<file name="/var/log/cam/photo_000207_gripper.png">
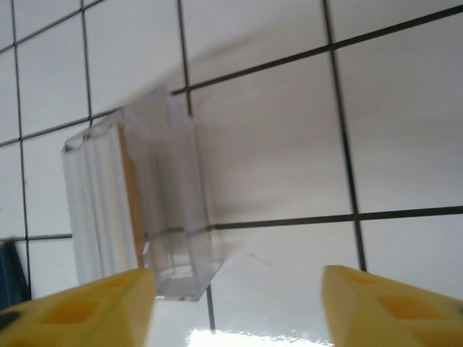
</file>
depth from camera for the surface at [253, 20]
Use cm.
18.6 cm.
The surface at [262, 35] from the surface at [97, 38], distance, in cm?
15.1 cm.
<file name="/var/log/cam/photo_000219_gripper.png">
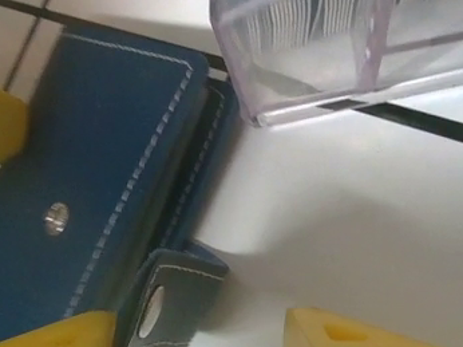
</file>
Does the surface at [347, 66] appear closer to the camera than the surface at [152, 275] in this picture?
Nope.
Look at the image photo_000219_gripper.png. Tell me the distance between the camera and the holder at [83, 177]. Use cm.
13.6 cm.
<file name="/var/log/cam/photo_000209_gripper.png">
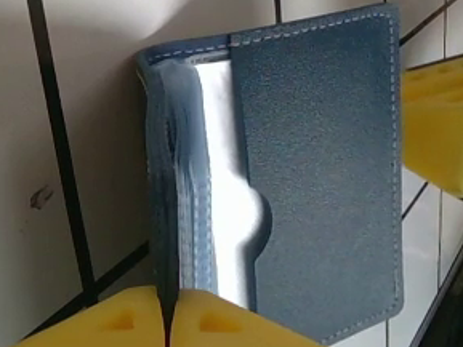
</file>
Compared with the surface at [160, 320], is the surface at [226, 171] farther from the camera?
Yep.
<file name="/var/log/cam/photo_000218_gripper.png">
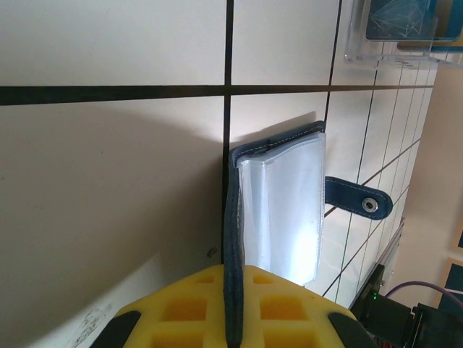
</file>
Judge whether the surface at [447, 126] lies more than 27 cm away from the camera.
Yep.
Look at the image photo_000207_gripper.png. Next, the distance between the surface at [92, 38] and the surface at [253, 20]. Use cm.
14.9 cm.
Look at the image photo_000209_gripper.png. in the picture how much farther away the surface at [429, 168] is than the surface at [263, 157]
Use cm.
6.0 cm.
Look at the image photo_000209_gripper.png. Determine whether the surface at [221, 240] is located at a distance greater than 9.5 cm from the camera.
Yep.
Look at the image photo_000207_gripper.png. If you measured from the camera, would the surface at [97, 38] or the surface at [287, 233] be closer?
The surface at [287, 233].
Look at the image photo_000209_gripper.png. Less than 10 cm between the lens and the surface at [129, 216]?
Nope.
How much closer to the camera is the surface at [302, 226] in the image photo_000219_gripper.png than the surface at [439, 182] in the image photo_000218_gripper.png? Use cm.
49.1 cm.
